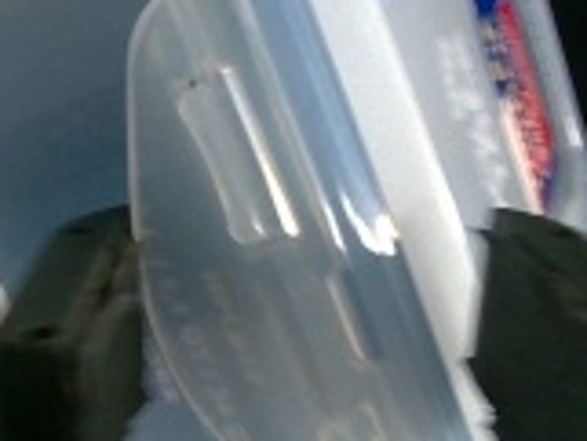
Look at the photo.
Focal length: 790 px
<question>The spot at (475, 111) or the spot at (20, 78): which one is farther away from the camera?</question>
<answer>The spot at (475, 111) is further away.</answer>
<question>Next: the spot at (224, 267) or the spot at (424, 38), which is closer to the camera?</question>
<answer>Looks like the spot at (224, 267).</answer>
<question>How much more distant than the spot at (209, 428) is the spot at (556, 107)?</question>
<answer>By about 4.2 inches.</answer>
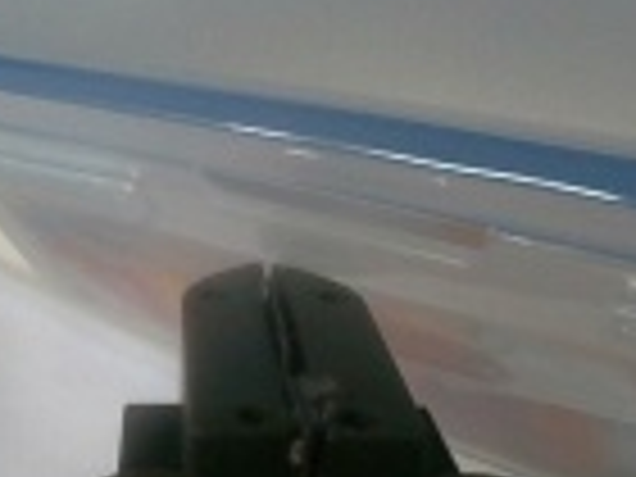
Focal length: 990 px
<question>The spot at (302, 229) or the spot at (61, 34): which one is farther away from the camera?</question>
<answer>The spot at (61, 34) is further away.</answer>
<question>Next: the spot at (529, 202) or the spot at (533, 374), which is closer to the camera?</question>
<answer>Looks like the spot at (529, 202).</answer>
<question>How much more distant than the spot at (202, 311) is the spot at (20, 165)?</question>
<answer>By about 1.4 inches.</answer>
